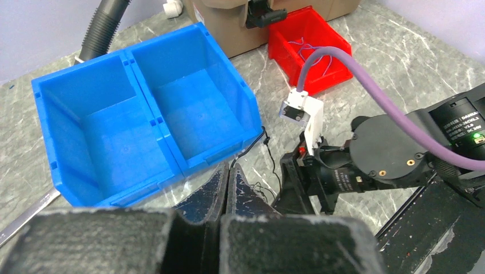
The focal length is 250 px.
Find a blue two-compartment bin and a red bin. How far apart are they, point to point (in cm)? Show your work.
Blue two-compartment bin: at (148, 113), depth ~ 37.1 cm
Red bin: at (303, 31), depth ~ 58.7 cm
Offset across the image ~ 36.3 cm
Depth offset = 58.7 - 37.1 = 21.6 cm
Straight-line distance = sqrt(offset across the image**2 + depth offset**2) = sqrt(36.3**2 + 21.6**2) = 42.2 cm
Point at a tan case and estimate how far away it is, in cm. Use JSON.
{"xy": [221, 13], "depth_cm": 44.9}
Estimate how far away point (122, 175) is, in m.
0.44
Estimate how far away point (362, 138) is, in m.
0.22
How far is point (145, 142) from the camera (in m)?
0.47
